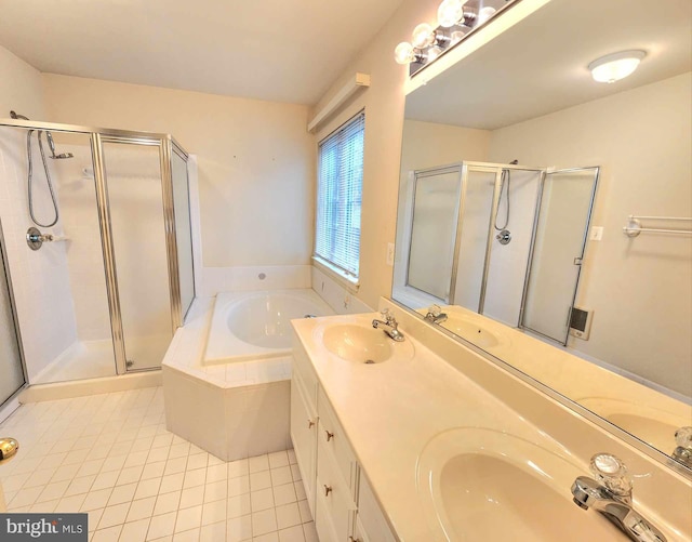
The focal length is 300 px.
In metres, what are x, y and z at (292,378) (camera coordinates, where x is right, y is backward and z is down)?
(-0.29, -1.63, 0.58)

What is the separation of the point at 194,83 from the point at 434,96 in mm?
2203

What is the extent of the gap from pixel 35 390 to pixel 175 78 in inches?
99.4

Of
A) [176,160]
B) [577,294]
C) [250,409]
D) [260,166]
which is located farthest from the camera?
[260,166]

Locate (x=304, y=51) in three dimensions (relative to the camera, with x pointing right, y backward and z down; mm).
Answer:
(-272, -1972, -1432)

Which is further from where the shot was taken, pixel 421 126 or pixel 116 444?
pixel 116 444

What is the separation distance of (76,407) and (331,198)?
8.13 ft

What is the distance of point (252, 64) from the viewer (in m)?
2.16

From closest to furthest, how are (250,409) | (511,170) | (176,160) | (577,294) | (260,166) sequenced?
(577,294) → (511,170) → (250,409) → (176,160) → (260,166)

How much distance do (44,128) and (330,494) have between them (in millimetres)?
2729

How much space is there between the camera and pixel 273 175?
3041mm

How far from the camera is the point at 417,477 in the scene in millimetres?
659

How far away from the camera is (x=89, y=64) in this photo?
221cm

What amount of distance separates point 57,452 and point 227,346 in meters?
1.03

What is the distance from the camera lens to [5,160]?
6.65ft

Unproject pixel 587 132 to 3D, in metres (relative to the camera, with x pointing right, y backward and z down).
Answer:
(0.61, -0.77, -0.35)

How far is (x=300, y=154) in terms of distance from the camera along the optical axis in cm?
308

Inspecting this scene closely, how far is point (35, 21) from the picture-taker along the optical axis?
5.59ft

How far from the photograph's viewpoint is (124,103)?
254 centimetres

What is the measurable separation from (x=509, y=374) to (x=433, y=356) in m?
0.36

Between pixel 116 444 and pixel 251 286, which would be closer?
pixel 116 444

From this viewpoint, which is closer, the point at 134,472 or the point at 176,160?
the point at 134,472

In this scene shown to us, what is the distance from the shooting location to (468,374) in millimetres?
1099
